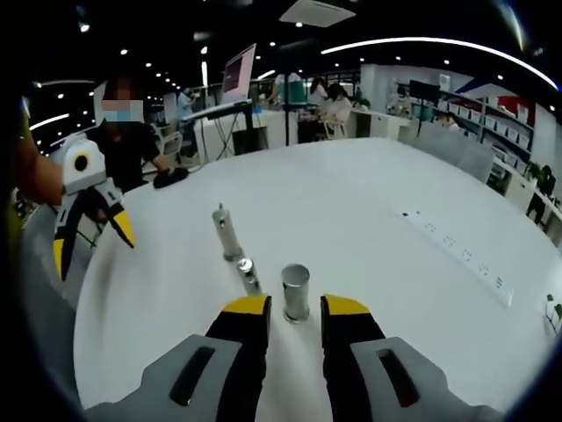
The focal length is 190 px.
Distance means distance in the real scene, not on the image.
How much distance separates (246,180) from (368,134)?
140.71 inches

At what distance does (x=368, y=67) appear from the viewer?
3.837m

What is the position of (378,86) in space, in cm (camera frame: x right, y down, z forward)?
(256.0, -370.3, 399.8)

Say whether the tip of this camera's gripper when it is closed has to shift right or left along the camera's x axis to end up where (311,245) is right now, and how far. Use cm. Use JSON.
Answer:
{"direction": "right", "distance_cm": 2.3}

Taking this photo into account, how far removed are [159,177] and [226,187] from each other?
0.229 metres

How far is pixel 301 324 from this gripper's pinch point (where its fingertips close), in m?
0.045

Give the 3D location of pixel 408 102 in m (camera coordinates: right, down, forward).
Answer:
(2.750, -2.609, 3.092)

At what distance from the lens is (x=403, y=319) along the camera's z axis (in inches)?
5.44

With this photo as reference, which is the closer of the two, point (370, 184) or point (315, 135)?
point (370, 184)

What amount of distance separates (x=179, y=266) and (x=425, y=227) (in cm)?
37.3

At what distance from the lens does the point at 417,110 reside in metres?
2.625

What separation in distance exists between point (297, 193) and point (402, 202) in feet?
0.679

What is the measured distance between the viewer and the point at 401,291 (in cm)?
16.6

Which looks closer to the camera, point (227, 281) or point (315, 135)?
point (227, 281)

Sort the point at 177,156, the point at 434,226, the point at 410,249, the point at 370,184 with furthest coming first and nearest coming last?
the point at 177,156 → the point at 370,184 → the point at 434,226 → the point at 410,249

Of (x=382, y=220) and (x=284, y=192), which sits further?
(x=284, y=192)

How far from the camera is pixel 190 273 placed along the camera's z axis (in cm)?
19.7

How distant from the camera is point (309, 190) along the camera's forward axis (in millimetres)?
359

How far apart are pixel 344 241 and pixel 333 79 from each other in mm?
6067

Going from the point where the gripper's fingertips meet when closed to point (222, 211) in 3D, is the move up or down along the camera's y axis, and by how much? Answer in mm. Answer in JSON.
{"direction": "up", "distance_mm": 65}

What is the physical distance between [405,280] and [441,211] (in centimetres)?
21.9

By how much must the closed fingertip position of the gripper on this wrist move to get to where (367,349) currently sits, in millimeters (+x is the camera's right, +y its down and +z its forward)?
(24, -13, -75)

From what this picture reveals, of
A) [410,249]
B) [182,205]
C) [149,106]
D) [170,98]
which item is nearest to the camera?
[410,249]

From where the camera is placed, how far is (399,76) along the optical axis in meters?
3.435

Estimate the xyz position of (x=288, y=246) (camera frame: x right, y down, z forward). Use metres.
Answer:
(-0.002, 0.040, 0.235)

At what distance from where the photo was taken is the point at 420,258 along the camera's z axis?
0.658 feet

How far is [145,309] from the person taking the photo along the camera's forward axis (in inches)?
5.70
